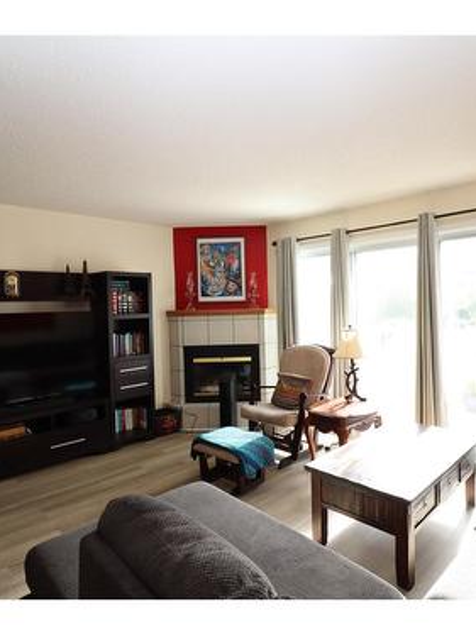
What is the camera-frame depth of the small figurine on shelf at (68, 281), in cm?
372.9
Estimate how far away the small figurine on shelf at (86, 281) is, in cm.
375.8
